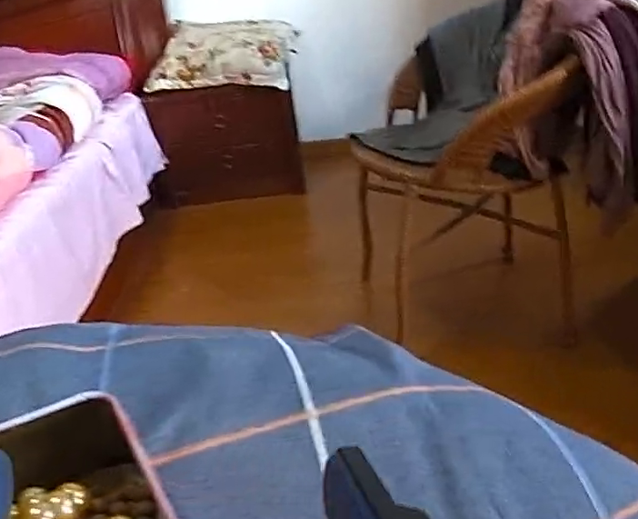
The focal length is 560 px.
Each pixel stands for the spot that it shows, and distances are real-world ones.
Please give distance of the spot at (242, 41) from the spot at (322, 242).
79.7 cm or so.
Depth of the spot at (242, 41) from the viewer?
That's 190.5 cm.
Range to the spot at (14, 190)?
100.2 cm from the camera.
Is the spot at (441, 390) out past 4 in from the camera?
Yes
